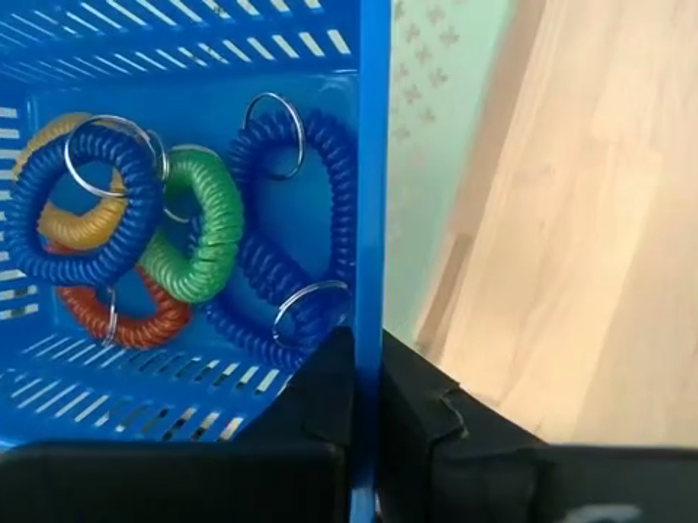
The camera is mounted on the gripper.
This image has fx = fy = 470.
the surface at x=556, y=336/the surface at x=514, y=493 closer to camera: the surface at x=514, y=493
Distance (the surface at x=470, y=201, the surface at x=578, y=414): 15.8 centimeters
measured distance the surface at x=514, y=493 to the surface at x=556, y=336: 30.8 centimeters
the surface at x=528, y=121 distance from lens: 32.5 centimeters
